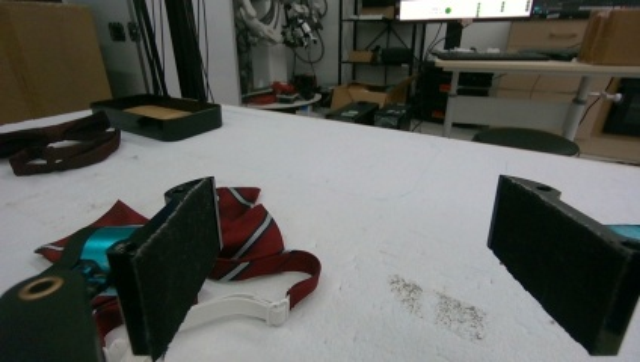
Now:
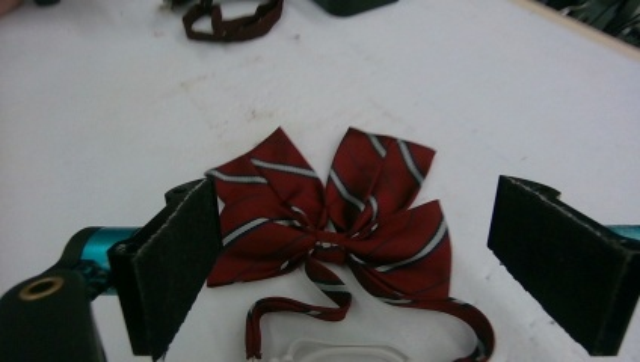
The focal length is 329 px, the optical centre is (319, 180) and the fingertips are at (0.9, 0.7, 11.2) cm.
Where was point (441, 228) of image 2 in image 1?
[267, 219]
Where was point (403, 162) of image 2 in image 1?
[235, 199]
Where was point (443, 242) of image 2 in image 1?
[270, 226]
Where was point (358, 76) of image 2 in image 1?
[193, 167]
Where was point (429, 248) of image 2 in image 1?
[259, 231]
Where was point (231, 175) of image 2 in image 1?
[66, 245]
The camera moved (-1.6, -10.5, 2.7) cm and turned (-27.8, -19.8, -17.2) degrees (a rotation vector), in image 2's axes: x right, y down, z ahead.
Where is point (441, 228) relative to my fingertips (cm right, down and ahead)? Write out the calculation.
Match in image 1: (267, 219)
Lens distortion: small
With the camera's turn undone = (267, 219) rotated by (27.8, 19.8, 17.2) degrees = (399, 53)
Parallax in y = 53 - 228 = -175 px
Pixels from centre = 53 - 180 = -127 px
Depth = (focal length · move down - pixels from centre · move ahead) / parallax = (329 · (-10.5) - (-127) · 2.7) / (-175) = (-3454.5 - (-342.9)) / (-175) = -3111.6 / (-175) = 17.8 cm
Right of the camera = (x - centre x) · depth / focal length = (441 - 319) · 17.8 / 329 = 6.6 cm
Down from the camera = (y - centre y) · depth / focal length = (228 - 180) · 17.8 / 329 = 2.6 cm
From the fingertips = (right, down, depth) - fingertips = (6.6, 2.6, 17.8) - (0.9, 0.7, 11.2) = (5.7, 1.9, 6.6) cm
Between the fingers? no
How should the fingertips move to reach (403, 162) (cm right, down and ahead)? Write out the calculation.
Match in image 1: (235, 199)
Lens distortion: small
With the camera's turn undone = (235, 199) rotated by (27.8, 19.8, 17.2) degrees = (372, 22)
Parallax in y = 22 - 162 = -140 px
Pixels from centre = 22 - 180 = -158 px
Depth = (focal length · move down - pixels from centre · move ahead) / parallax = (329 · (-10.5) - (-158) · 2.7) / (-140) = (-3454.5 - (-426.6)) / (-140) = -3027.9 / (-140) = 21.6 cm
Right of the camera = (x - centre x) · depth / focal length = (403 - 319) · 21.6 / 329 = 5.5 cm
Down from the camera = (y - centre y) · depth / focal length = (162 - 180) · 21.6 / 329 = -1.2 cm
From the fingertips = (right, down, depth) - fingertips = (5.5, -1.2, 21.6) - (0.9, 0.7, 11.2) = (4.6, -1.9, 10.4) cm
Between the fingers? no
